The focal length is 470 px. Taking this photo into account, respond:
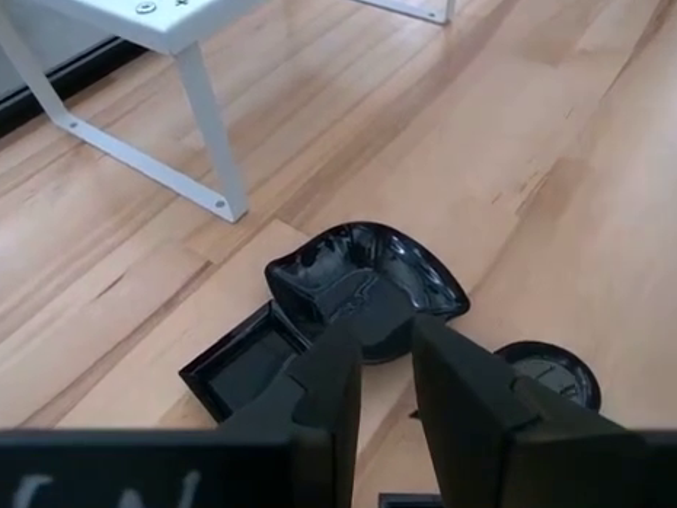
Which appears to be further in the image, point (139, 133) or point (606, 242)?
point (139, 133)

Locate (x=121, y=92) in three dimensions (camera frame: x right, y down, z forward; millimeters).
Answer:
(-196, -146, 429)

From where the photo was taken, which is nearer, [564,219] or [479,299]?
[479,299]

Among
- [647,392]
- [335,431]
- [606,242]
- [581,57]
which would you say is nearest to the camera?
[335,431]

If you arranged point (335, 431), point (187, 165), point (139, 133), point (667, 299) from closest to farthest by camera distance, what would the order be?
1. point (335, 431)
2. point (667, 299)
3. point (187, 165)
4. point (139, 133)

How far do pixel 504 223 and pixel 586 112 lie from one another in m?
0.144

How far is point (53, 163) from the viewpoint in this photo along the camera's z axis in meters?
0.374

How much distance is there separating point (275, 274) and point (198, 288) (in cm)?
5.9

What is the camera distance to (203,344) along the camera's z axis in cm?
27.1

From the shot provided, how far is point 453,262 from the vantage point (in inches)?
11.56

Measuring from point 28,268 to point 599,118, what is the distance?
43.1 centimetres

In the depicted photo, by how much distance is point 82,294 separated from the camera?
11.67 inches

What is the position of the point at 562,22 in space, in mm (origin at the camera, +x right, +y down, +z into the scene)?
(221, -229, 460)

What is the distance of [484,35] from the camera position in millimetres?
452

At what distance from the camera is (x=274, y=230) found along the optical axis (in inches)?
12.54

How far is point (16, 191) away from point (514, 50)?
438 millimetres

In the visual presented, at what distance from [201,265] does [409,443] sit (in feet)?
0.550

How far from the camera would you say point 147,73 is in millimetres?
445

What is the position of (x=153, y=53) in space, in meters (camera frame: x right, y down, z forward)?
(-0.182, -0.198, 0.466)

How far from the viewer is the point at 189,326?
0.278 meters

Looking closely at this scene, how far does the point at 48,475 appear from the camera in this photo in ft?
0.115

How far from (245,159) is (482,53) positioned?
24.5 centimetres
